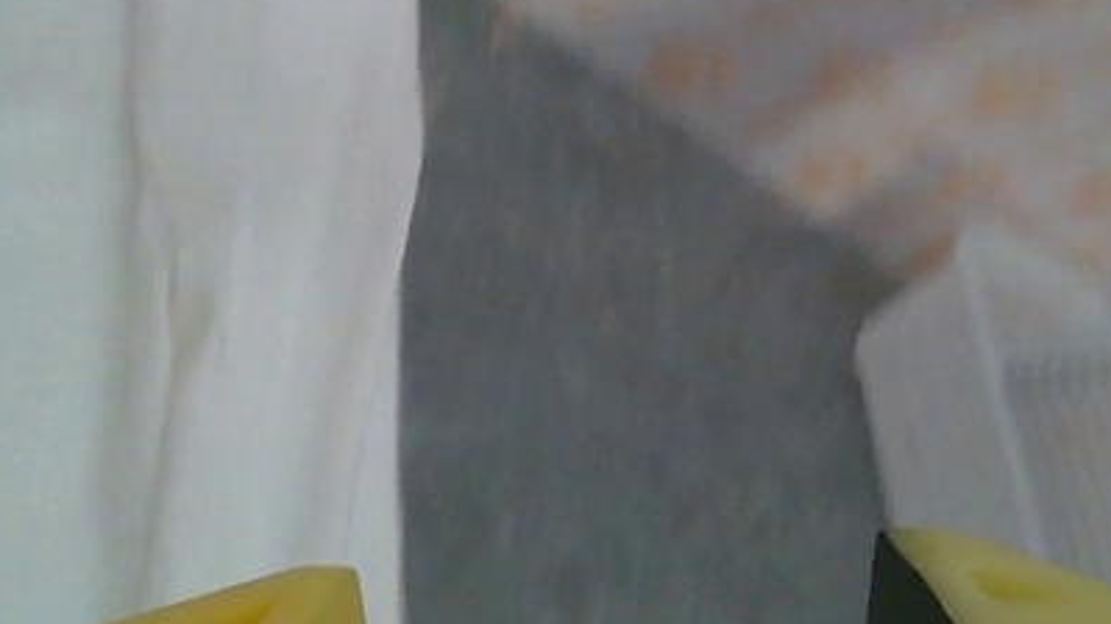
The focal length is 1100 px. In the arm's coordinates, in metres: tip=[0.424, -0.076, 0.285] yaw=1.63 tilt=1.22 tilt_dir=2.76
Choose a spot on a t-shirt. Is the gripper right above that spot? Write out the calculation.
T-shirt: at (90, 296)
Going straight down, the gripper lands: left of the picture
Error right in the picture ≈ 0.051 m
Error up in the picture ≈ 0.136 m
Picture right, in the arm's axes = (cos(yaw), sin(yaw)) = (cos(1.63), sin(1.63)) = (-0.059, 0.998)
Picture up, in the arm's axes = (-sin(yaw), cos(yaw)) = (-0.998, -0.059)
Move = error right * picture right + error up * picture up = 0.051 * (-0.059, 0.998) + 0.136 * (-0.998, -0.059) = (-0.139, 0.043) m
Target = tip + move = (0.424, -0.076) + (-0.139, 0.043) = (0.285, -0.033) m
Distance to move = sqrt((-0.139)^2 + 0.043^2) = 0.145 m
Lined up (within 0.02 m)? 0.145 >= 0.02, so no
